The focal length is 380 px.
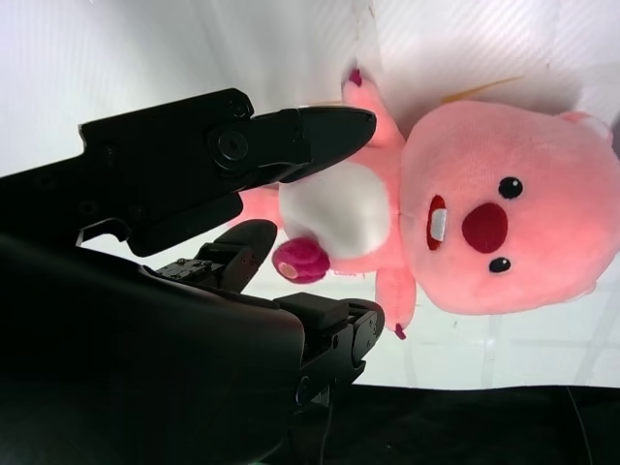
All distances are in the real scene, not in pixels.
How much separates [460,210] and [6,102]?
1.044ft

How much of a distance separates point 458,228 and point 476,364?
0.288 metres

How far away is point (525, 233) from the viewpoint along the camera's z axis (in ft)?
0.540

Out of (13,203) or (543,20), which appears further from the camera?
(543,20)

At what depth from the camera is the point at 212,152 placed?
0.270 feet

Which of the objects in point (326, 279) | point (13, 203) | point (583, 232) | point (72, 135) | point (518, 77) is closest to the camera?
point (13, 203)

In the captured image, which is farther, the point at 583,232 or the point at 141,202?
the point at 583,232

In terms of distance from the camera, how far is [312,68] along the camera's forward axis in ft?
0.731

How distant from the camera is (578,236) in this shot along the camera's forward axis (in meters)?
0.160

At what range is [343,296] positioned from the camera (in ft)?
1.169

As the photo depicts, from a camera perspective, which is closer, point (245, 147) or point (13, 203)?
point (13, 203)

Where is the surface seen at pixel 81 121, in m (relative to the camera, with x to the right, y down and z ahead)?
(-0.168, -0.083, 0.275)

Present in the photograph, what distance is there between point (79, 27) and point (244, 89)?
104mm

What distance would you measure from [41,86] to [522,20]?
0.987 ft

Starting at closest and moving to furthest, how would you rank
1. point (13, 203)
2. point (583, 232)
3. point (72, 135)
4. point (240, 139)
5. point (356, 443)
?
point (13, 203) → point (240, 139) → point (583, 232) → point (72, 135) → point (356, 443)

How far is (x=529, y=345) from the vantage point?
365mm

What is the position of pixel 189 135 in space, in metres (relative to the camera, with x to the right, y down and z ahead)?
(-0.026, -0.021, 0.080)

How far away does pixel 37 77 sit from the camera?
25.6 centimetres

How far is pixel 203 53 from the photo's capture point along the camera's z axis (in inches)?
8.95

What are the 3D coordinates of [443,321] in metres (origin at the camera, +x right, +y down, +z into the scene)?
(0.124, 0.082, 0.362)

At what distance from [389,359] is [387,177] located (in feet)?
0.952

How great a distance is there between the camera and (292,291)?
1.188 ft

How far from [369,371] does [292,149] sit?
0.407m
